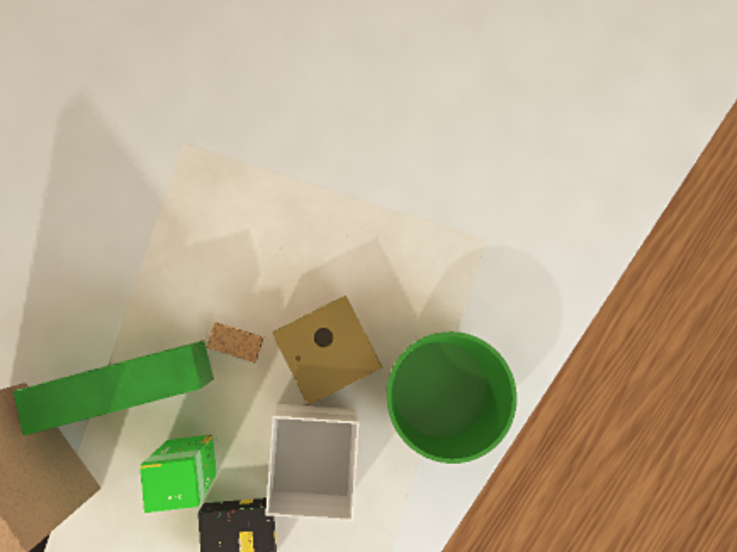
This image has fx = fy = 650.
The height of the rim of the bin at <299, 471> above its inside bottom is 7.7 centimetres.
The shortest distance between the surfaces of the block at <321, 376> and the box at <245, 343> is 1.4 centimetres.
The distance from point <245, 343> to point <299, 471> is 15.4 centimetres.
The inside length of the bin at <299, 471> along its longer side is 9.3 centimetres.
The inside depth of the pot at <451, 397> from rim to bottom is 5.8 centimetres.
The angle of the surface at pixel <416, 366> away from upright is 89 degrees.
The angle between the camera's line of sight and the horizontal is 85 degrees.
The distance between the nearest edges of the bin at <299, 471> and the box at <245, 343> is 5.2 centimetres.
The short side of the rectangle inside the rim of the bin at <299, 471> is 8.3 centimetres.
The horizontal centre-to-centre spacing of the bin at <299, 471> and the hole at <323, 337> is 12.8 centimetres.
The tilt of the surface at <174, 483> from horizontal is 0 degrees.
